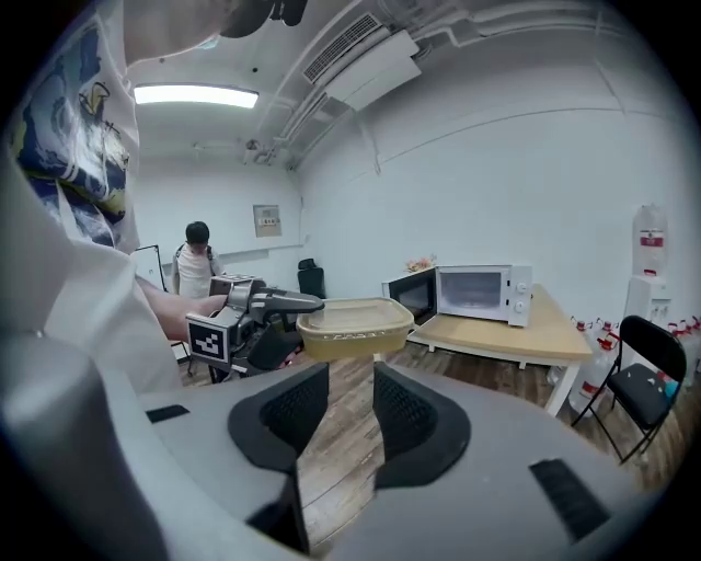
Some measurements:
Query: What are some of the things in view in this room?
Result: Microwave, table, folding chair, plastic container, water bottles, people
Query: In this picture, how far from the camera is the person located at (197, 256)? [cm] Roughly is fine.
Result: 101
Query: How far back from the lens is the container located at (353, 324)? [cm] Roughly is fine.
Result: 22
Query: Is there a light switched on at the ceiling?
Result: Yes, a long light on the ceiling is on.
Query: Can you tell how far the spot at pixel (324, 432) is from the camera? [cm] Roughly is fine.
Result: 86
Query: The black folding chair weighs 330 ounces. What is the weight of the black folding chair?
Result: The black folding chair weighs 330 ounces.
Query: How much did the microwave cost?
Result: Can't tell from the photo
